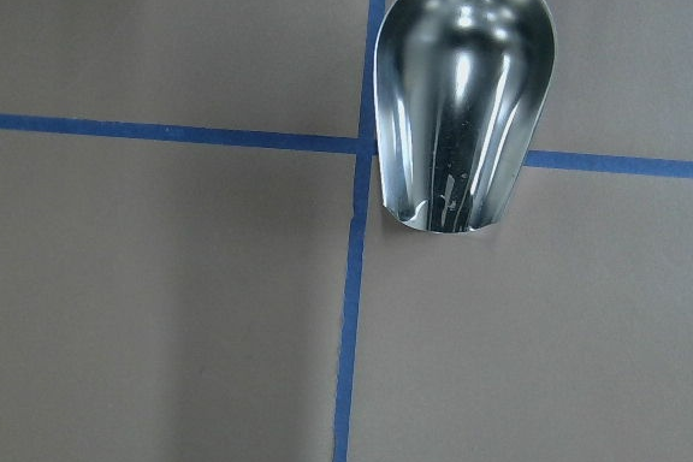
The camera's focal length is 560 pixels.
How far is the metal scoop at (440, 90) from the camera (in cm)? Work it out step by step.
Physical size: about 9.5 cm
Opposite edges: (373, 90), (548, 90)
Size in pixels = 548 - 373 = 175 px
Depth = focal length * physical size / size in pixels = 560 * 9.5 / 175 = 30.4 cm
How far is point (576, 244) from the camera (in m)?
0.34
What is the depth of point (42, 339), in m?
0.36
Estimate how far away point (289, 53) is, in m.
0.35
